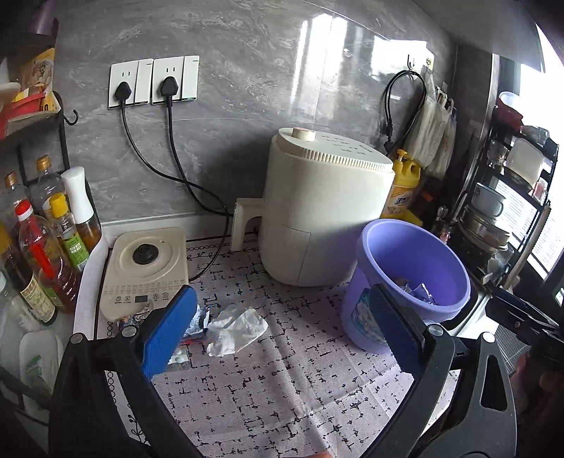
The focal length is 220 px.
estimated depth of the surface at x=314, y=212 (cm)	30.3
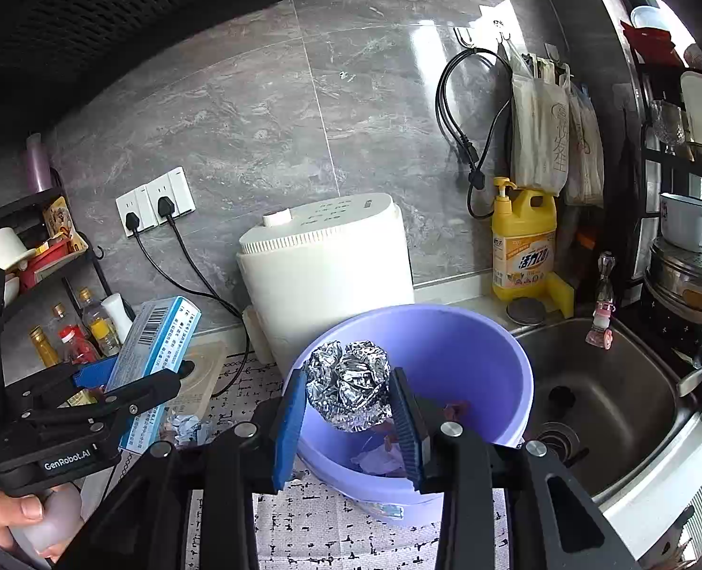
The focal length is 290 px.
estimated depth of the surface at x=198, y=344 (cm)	56.3
